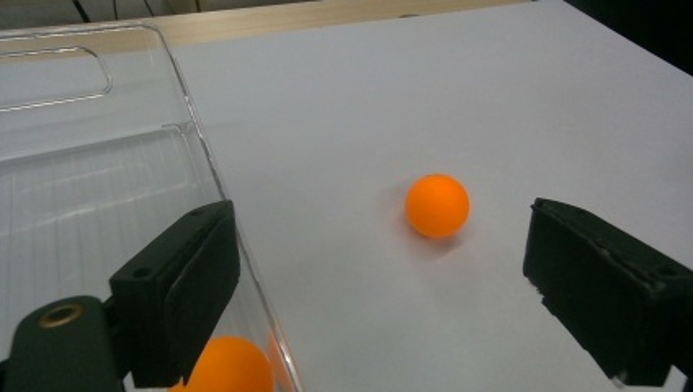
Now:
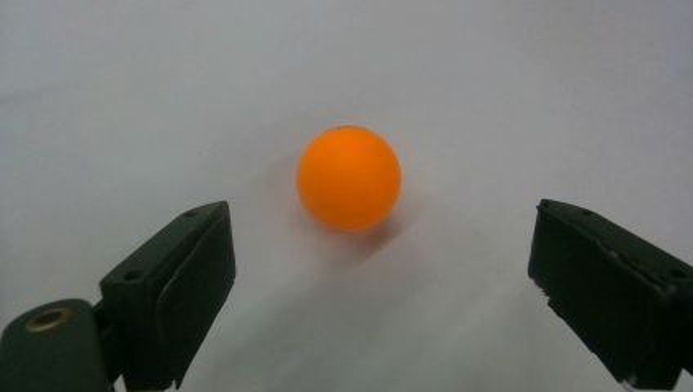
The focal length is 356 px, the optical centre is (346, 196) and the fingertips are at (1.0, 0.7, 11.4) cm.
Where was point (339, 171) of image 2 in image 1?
[434, 199]
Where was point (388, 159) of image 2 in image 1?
[462, 195]
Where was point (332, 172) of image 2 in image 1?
[430, 199]
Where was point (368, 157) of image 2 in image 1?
[450, 192]
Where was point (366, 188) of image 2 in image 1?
[450, 211]
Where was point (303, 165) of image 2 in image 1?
[410, 193]
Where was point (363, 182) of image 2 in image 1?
[448, 206]
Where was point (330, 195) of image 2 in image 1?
[428, 212]
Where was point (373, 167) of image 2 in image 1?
[452, 198]
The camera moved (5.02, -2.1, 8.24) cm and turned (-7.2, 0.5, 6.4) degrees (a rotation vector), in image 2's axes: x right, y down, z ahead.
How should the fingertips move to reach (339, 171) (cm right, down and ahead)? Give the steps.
Same point in image 1: (434, 199)
Lens distortion: small
With the camera's turn undone = (434, 199) rotated by (7.2, -0.5, -6.4) degrees = (429, 144)
Parallax in x = 429 - 339 = 90 px
Pixels from centre = 429 - 346 = 83 px
Depth = (focal length * move right - pixels from centre * move ahead) / parallax = (356 * 5.02 - 83 * 8.24) / 90 = (1787.12 - 683.92) / 90 = 1103.2 / 90 = 12.3 cm
Right of the camera = (x - centre x) * depth / focal length = (339 - 346) * 12.3 / 356 = -0.2 cm
Down from the camera = (y - centre y) * depth / focal length = (171 - 196) * 12.3 / 356 = -0.9 cm
Offset = (right, down, depth) - fingertips = (-0.2, -0.9, 12.3) - (1.0, 0.7, 11.4) = (-1.2, -1.6, 0.9) cm
Between the fingers? maybe
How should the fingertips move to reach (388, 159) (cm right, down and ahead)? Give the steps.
Same point in image 1: (462, 195)
Lens distortion: small
With the camera's turn undone = (462, 195) rotated by (7.2, -0.5, -6.4) degrees = (456, 137)
Parallax in x = 456 - 388 = 68 px
Pixels from centre = 456 - 346 = 110 px
Depth = (focal length * move right - pixels from centre * move ahead) / parallax = (356 * 5.02 - 110 * 8.24) / 68 = (1787.12 - 906.4) / 68 = 880.72 / 68 = 13.0 cm
Right of the camera = (x - centre x) * depth / focal length = (388 - 346) * 13.0 / 356 = 1.5 cm
Down from the camera = (y - centre y) * depth / focal length = (159 - 196) * 13.0 / 356 = -1.4 cm
Offset = (right, down, depth) - fingertips = (1.5, -1.4, 13.0) - (1.0, 0.7, 11.4) = (0.5, -2.1, 1.6) cm
Between the fingers? no
